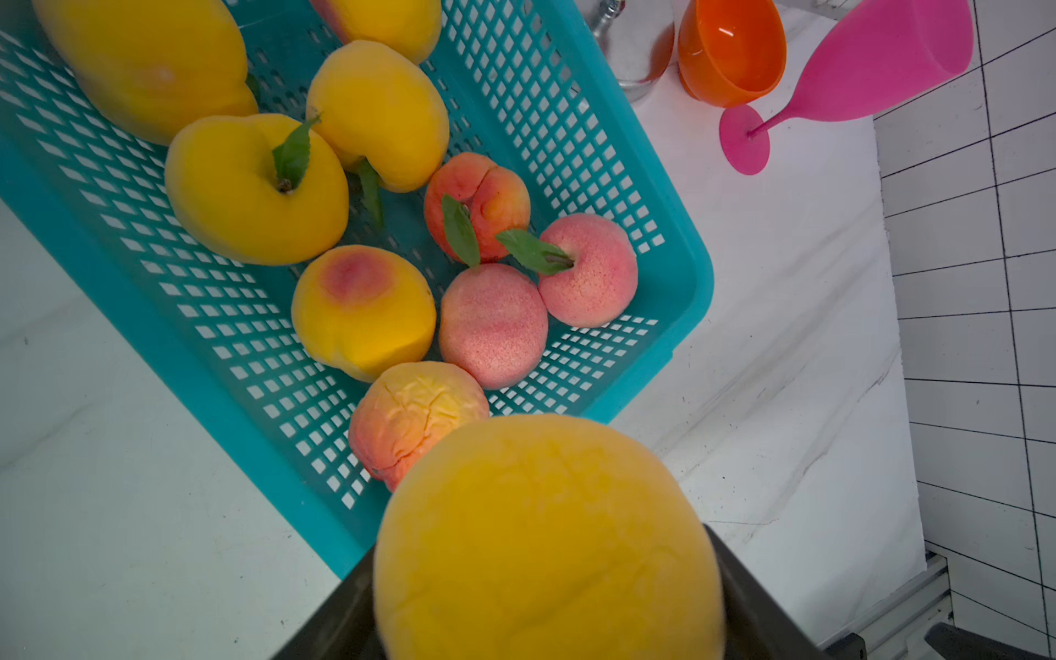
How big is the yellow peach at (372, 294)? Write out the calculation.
True size ≈ 6.7 cm
Opposite edges: (339, 368), (392, 253)
Size in the image = √((392 − 339)² + (368 − 253)²) = 127 px
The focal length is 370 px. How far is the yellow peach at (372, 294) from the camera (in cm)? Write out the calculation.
Depth = focal length × true size / size in the image = 370 × 6.7 / 127 = 19.5 cm
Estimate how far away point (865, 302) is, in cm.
47.3
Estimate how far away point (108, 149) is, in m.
0.179
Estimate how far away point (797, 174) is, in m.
0.434
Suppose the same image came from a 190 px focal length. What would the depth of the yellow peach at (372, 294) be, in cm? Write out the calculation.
Depth = focal length × true size / size in the image = 190 × 6.7 / 127 = 10.0 cm
